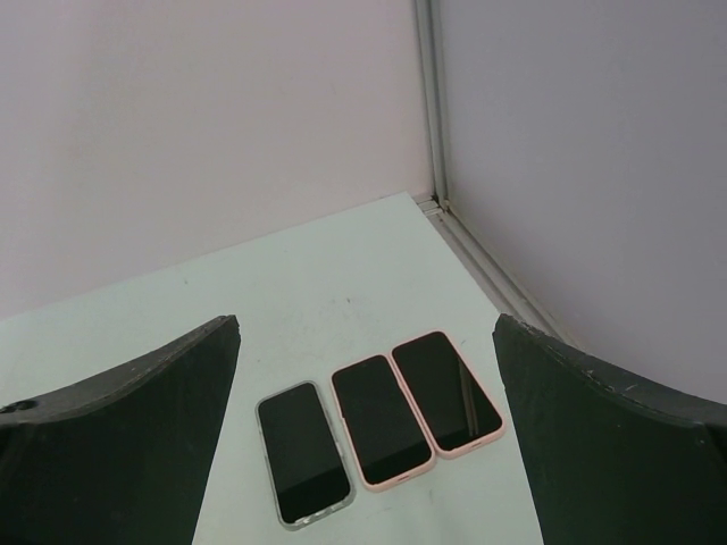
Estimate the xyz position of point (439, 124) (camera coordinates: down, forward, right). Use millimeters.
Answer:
(-247, 722, 114)

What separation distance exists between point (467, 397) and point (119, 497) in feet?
1.377

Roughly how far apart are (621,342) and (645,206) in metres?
0.161

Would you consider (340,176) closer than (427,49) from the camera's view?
No

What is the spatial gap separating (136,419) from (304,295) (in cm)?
56.0

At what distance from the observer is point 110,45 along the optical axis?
558mm

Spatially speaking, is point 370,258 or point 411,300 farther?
point 370,258

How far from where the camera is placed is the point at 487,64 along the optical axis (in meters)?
0.546

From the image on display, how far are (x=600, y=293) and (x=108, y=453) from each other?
1.644ft

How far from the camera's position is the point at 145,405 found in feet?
0.295

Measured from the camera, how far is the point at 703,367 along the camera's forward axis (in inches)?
14.84

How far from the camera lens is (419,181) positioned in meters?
0.800

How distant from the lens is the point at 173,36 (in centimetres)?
57.0

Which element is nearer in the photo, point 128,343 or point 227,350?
point 227,350

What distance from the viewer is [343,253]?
70.3cm

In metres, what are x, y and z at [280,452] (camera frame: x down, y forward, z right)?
(0.183, 0.459, -0.092)

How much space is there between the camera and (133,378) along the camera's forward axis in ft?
0.304
